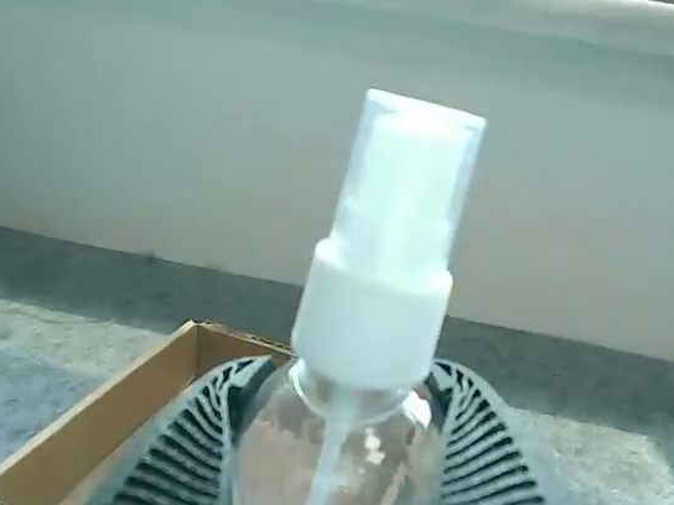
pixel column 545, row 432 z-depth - 35.6 centimeters.
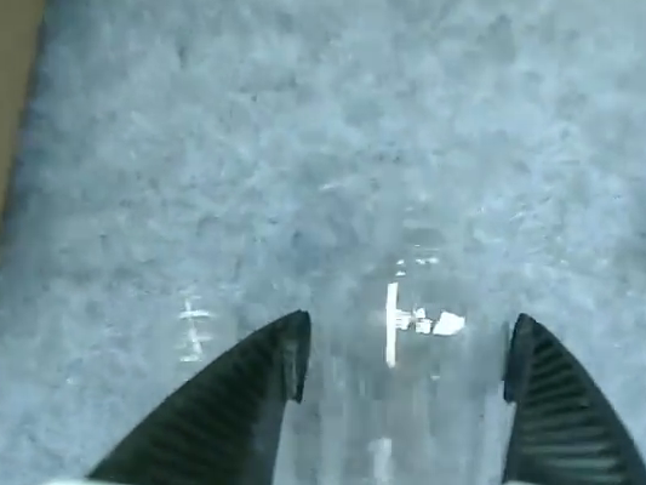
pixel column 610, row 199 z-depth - 13.1 centimeters.
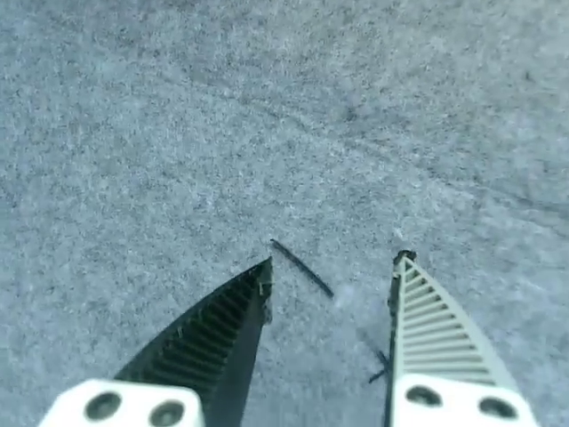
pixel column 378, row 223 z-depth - 17.3 centimeters.
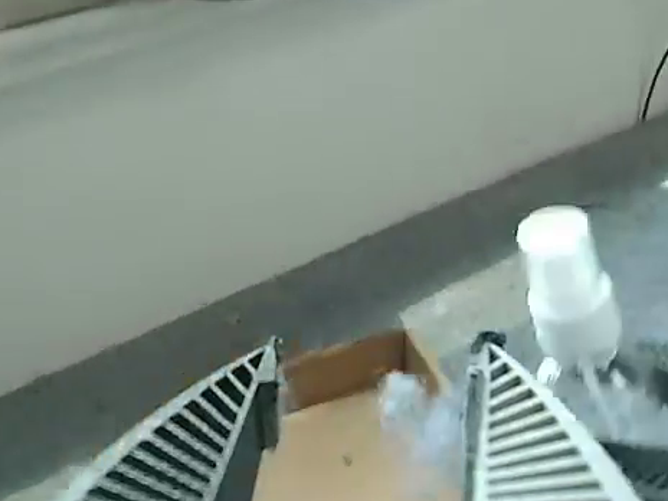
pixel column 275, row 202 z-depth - 56.1 centimeters.
